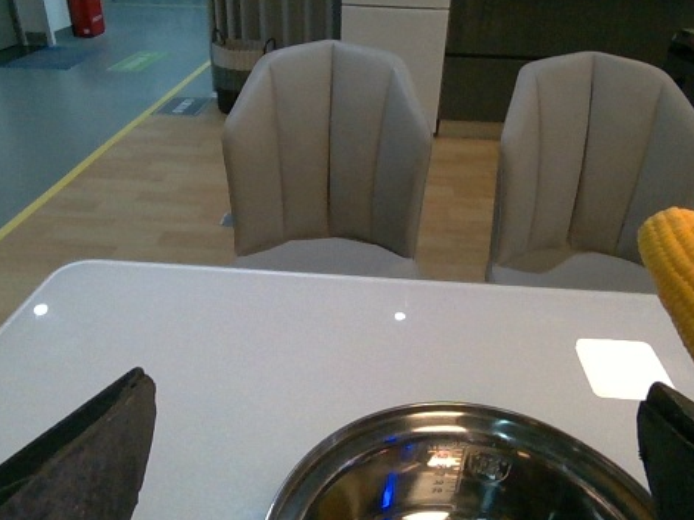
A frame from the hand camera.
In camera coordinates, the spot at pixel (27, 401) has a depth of 0.596 m.
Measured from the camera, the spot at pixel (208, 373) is 0.648 m away.
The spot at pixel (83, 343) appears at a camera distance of 0.681 m.
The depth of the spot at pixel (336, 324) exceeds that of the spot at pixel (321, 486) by 0.385 m.
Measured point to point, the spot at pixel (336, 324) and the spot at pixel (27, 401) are 0.351 m apart.
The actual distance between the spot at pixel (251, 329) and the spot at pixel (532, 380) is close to 0.335 m.
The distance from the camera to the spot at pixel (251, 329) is 0.719 m.
